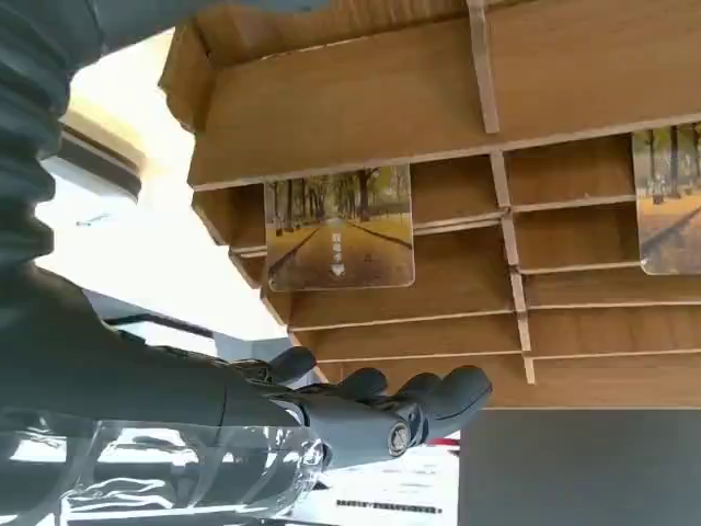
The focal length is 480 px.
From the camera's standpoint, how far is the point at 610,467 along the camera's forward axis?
0.274 metres

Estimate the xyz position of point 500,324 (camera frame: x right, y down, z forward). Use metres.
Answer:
(0.063, 0.026, 0.195)

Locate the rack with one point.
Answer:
(565,99)

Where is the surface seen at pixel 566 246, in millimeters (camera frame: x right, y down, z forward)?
(71, -6, 152)

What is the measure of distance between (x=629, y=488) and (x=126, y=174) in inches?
13.80

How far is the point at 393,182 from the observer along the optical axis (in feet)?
0.451

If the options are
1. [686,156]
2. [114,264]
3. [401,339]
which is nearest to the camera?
[686,156]

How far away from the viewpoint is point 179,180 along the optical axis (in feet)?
1.024

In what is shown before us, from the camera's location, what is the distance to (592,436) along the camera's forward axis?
28.3cm

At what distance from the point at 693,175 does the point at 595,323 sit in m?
0.078

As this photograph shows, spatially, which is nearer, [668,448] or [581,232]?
[581,232]

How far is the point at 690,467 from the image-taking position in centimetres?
26.2

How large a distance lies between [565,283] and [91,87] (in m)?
0.234

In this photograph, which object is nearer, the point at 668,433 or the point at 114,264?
the point at 668,433

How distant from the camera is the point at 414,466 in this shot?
6524 millimetres

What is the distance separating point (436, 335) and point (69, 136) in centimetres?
22.2

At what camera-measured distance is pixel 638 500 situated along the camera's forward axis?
26.3 cm

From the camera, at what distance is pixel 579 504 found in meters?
0.272
